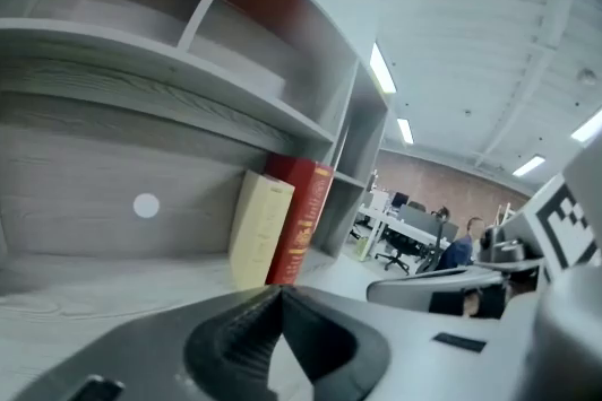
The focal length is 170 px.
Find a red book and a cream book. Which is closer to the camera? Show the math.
Red book: pixel (299, 220), depth ≈ 29.6 cm
Cream book: pixel (261, 229), depth ≈ 26.6 cm
Depths: 26.6 < 29.6
Answer: cream book
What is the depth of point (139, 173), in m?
0.25
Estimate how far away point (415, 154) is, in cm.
388.4
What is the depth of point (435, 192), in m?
3.58
